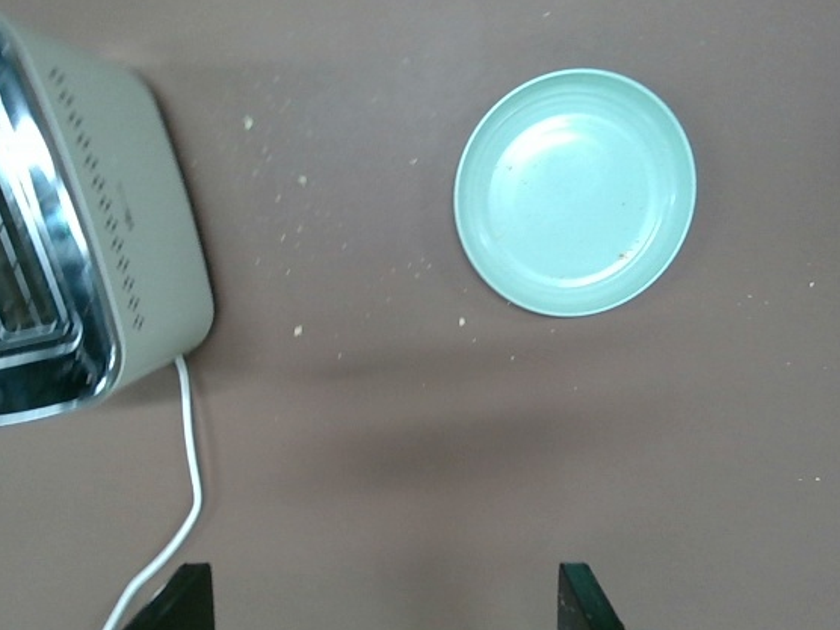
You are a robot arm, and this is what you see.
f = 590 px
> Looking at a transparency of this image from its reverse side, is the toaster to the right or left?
right
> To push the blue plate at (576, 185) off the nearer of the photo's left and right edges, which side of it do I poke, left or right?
left
